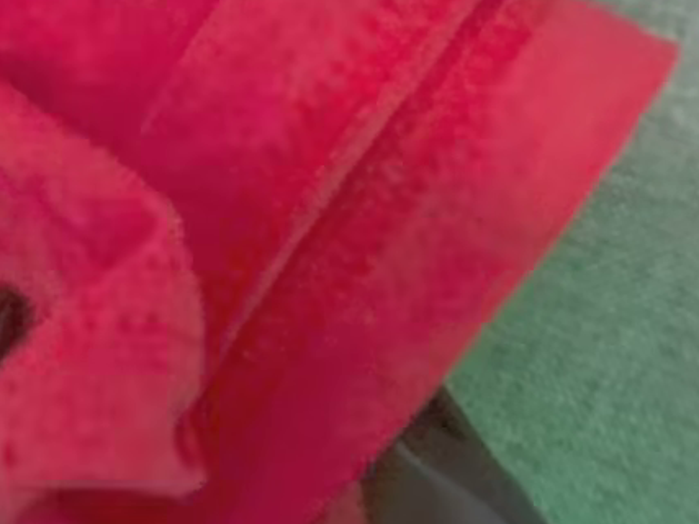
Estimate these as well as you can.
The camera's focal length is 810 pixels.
Could you check which is nearer to the camera, the point at column 383, row 203 or the point at column 647, row 498? the point at column 383, row 203
Which is closer to the camera if you compare the point at column 210, row 72 and the point at column 670, row 361? the point at column 210, row 72
How much distance separates the camera from the point at column 398, row 25, in centimetres? 8.0 centimeters
So how far away from us is the point at column 590, row 415 in this picture, in centimetres? 10.2 centimeters
